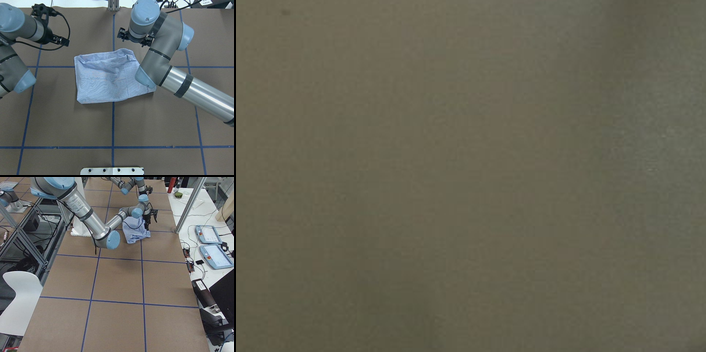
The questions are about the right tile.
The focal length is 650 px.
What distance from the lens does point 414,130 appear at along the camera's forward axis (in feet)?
1.02

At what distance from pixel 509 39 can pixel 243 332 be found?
0.605ft

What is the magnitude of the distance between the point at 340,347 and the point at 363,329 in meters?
0.01

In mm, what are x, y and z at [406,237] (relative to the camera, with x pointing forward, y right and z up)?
(291, -29, -27)

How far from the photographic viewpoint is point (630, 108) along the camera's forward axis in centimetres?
31.5

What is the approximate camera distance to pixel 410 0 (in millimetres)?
340

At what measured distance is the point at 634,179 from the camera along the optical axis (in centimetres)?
30.1

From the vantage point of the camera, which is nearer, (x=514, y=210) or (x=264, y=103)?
(x=514, y=210)

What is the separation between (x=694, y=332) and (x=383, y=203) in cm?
14.7

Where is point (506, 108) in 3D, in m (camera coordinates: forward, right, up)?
(0.315, 0.017, 0.033)

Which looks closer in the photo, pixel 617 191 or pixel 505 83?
pixel 617 191

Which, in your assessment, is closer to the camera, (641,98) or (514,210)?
(514,210)

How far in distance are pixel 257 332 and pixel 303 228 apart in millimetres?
47

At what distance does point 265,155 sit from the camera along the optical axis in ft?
1.01

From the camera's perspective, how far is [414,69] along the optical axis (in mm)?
324

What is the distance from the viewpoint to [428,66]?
0.32m

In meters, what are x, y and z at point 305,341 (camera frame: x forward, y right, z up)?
(0.275, -0.068, -0.069)

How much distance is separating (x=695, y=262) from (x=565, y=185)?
6.8 cm

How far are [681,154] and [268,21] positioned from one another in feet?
0.71

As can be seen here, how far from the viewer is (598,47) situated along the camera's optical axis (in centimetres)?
32.8

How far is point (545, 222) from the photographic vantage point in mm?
293
